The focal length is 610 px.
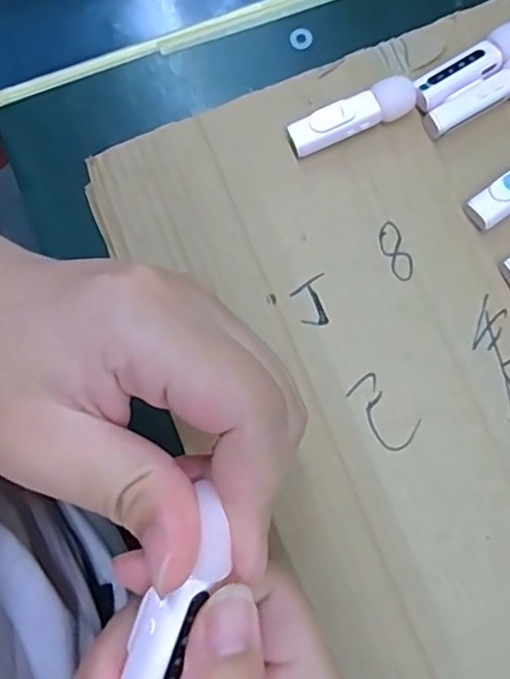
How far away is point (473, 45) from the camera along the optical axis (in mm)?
292

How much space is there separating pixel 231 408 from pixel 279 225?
0.570ft

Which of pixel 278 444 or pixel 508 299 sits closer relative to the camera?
pixel 278 444

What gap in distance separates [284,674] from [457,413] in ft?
0.494

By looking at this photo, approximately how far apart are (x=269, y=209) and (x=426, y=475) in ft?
0.483

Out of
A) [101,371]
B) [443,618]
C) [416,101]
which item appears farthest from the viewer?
[416,101]

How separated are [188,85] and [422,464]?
275mm

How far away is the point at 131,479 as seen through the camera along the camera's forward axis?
0.488ft

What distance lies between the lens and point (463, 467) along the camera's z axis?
0.272 m

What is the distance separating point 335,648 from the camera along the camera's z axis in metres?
0.263

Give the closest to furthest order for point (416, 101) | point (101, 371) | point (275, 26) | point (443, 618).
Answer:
point (101, 371) < point (443, 618) < point (416, 101) < point (275, 26)

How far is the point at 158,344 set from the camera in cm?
13.9

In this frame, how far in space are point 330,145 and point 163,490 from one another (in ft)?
0.689

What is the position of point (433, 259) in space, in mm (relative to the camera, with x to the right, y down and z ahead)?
(87, -39, 290)

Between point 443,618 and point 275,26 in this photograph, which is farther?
point 275,26

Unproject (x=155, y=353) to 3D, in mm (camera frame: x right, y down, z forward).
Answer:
(-22, 3, 140)

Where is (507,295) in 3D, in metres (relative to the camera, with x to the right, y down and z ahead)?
(0.121, -0.021, 0.283)

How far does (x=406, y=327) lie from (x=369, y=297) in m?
0.023

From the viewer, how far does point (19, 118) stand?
39.5 centimetres

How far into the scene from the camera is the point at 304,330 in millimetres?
290

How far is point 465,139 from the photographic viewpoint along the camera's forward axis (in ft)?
0.977

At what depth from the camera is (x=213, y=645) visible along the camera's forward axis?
150mm
